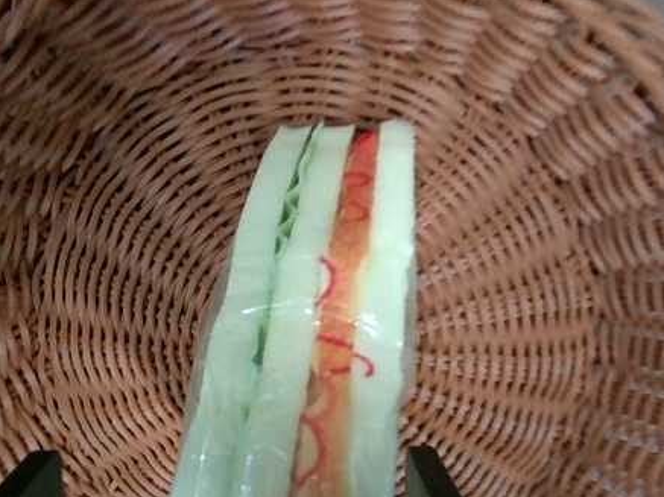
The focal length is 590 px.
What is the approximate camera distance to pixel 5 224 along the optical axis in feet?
0.700

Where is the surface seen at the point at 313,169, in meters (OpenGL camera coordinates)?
(-0.006, 0.024, -0.181)

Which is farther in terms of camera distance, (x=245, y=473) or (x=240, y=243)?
(x=240, y=243)

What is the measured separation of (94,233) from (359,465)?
144 millimetres

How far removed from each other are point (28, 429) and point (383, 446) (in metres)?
0.165

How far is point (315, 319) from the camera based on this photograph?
0.479 ft

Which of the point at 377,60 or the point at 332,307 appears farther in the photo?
the point at 377,60

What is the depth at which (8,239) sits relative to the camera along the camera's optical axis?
21.5cm

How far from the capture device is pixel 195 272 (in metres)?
0.227

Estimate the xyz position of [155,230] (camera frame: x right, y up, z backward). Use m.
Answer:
(-0.068, 0.007, -0.225)

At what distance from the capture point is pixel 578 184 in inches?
8.14

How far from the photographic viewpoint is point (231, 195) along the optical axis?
22.4 cm

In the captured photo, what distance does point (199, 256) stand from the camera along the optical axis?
0.227 meters

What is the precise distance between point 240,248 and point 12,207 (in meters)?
0.103

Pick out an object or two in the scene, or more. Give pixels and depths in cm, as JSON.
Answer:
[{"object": "basket", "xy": [23, 230], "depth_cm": 22.1}, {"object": "sandwich", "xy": [310, 398], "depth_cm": 13.6}]

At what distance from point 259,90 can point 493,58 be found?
0.265ft

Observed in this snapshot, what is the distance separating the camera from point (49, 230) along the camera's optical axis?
227 mm

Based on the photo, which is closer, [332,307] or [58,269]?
[332,307]
